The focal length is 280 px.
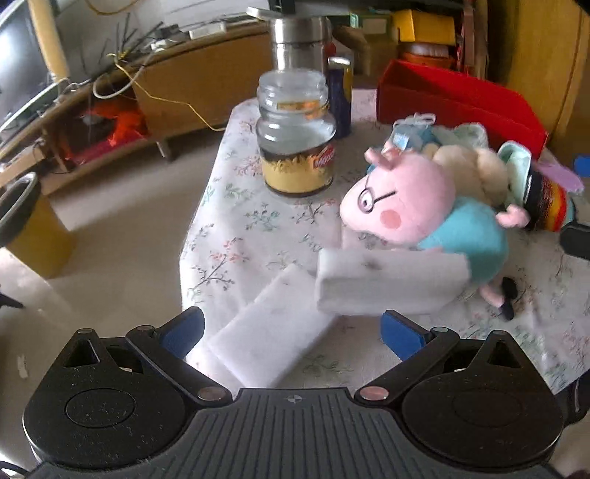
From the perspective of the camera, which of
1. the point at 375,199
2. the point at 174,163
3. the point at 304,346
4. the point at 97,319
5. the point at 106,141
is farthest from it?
the point at 174,163

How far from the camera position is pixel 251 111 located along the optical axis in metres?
0.44

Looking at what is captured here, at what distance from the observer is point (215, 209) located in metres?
0.30

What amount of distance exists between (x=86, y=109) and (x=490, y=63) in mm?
1459

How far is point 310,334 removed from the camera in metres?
0.19

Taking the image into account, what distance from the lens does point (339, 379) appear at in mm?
181

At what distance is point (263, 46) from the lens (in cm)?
57.6

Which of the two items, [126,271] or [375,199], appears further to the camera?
[126,271]

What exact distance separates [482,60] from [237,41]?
2.484ft

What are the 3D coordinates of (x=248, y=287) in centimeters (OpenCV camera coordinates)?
(-3.9, 3.2, 23.2)

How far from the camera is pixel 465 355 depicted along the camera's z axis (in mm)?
74

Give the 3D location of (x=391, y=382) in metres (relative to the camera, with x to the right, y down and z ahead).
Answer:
(0.026, 0.035, 0.064)

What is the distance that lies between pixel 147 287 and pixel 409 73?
30.03 inches

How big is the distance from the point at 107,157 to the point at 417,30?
1.07 meters

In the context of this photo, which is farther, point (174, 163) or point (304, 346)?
point (174, 163)

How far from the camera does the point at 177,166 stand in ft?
2.82

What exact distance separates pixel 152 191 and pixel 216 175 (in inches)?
23.57

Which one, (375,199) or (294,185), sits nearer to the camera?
(375,199)

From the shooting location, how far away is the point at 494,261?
0.16 m

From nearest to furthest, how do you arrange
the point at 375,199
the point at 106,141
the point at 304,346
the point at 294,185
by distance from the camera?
the point at 304,346, the point at 375,199, the point at 294,185, the point at 106,141

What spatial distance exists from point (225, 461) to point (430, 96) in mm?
426

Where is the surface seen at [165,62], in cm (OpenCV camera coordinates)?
(-35.1, -50.8, 56.3)

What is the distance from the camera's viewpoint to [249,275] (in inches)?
9.41
